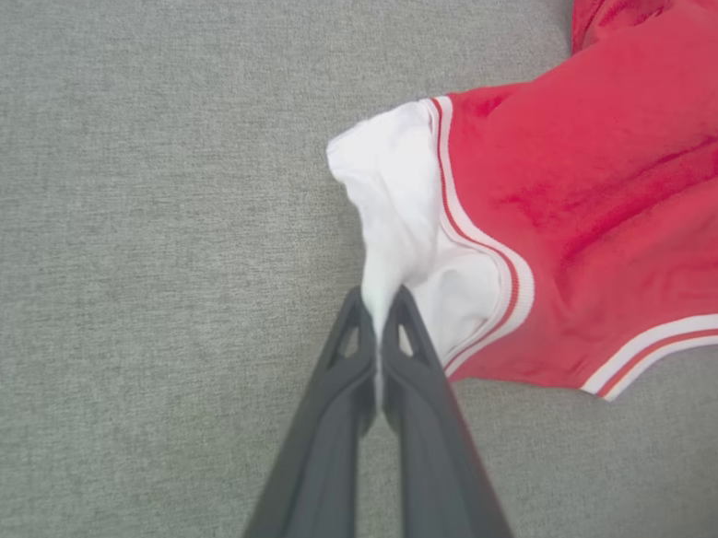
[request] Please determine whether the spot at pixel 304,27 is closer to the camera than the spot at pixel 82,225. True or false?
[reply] false
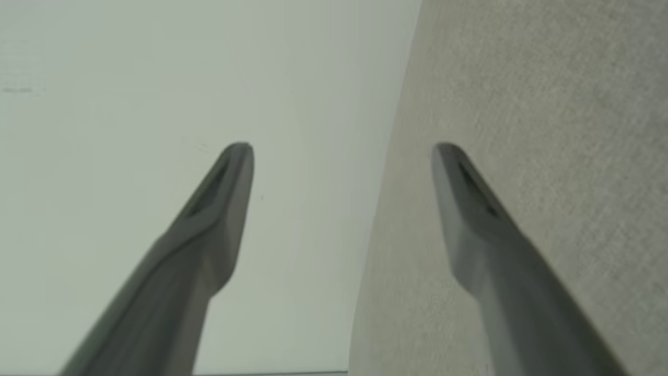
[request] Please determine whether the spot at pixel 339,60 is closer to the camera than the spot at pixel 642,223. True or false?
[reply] false
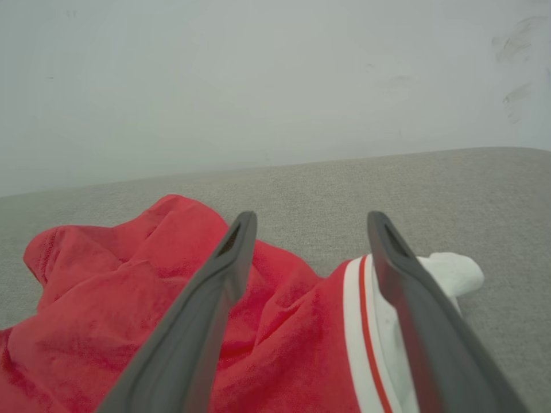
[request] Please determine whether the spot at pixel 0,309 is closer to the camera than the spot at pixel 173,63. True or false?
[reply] true
